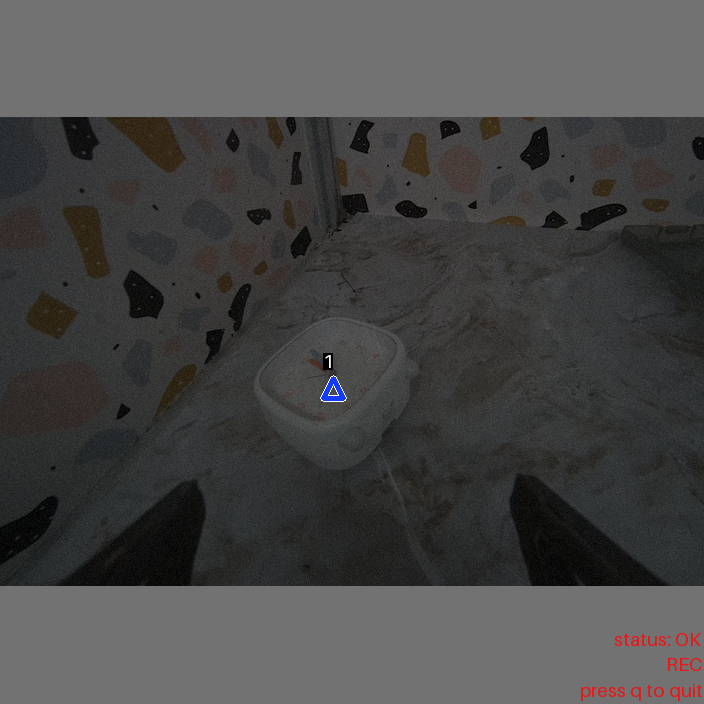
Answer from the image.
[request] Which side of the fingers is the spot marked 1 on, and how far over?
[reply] Left 0.015 metres
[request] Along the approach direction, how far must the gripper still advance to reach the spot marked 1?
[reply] 0.105 metres
